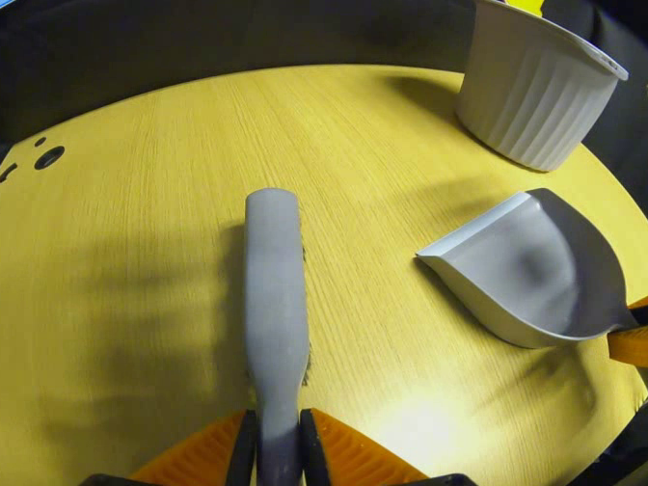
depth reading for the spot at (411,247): 0.238 meters.
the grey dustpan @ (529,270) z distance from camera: 0.241 meters.
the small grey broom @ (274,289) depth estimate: 0.137 meters.
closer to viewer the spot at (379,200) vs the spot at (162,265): The spot at (162,265).
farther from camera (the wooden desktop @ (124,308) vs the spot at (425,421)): The wooden desktop @ (124,308).
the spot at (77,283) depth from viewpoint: 0.193 meters.
